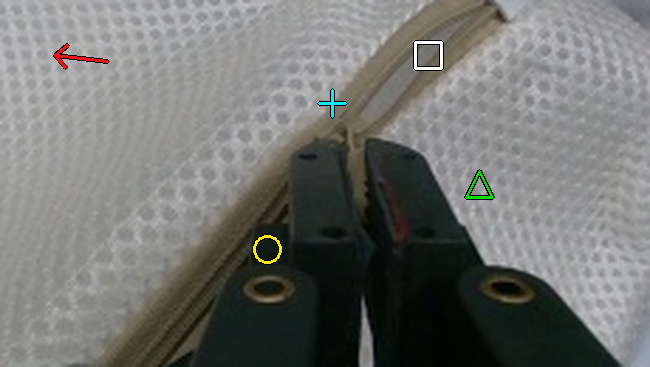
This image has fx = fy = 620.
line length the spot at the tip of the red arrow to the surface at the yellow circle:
11 centimetres
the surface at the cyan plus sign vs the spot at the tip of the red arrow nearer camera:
the surface at the cyan plus sign
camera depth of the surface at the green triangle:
15 centimetres
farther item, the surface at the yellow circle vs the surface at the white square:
the surface at the white square
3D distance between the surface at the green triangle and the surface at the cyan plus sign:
4 centimetres
